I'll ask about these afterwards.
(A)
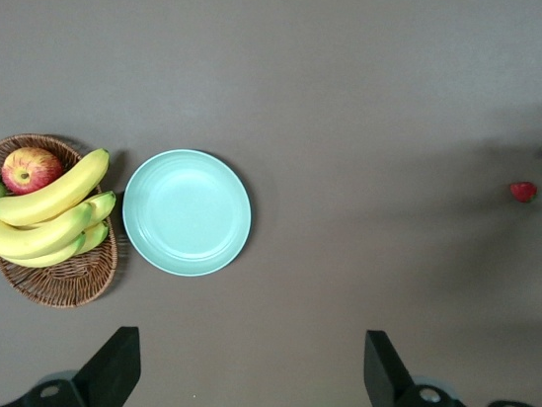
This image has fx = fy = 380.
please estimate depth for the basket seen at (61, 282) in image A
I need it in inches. approximately 24.9 inches
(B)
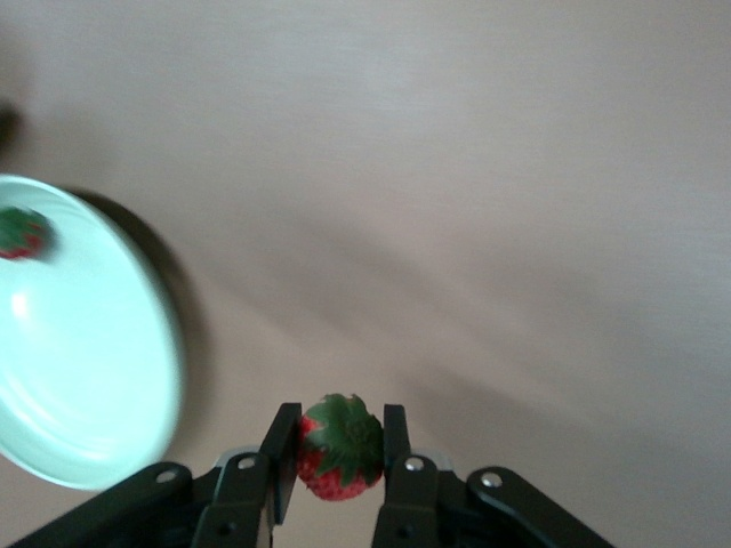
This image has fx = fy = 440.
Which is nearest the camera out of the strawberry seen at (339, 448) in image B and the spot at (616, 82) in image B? the strawberry seen at (339, 448) in image B
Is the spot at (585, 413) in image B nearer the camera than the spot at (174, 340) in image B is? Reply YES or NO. YES
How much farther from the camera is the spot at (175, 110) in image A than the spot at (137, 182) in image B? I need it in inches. 12.9 inches
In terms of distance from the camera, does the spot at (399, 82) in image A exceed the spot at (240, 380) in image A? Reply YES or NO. NO
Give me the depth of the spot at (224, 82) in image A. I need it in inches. approximately 22.3 inches
